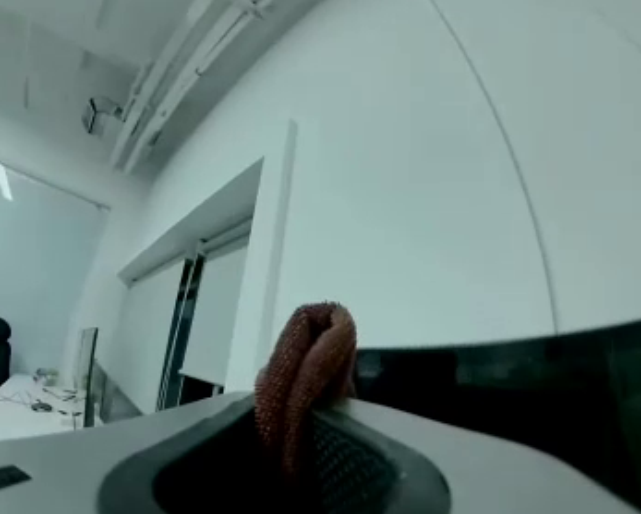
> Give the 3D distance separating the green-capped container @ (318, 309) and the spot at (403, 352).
I can't answer that: there isn't a green-capped container in the photo.
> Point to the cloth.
(303, 363)
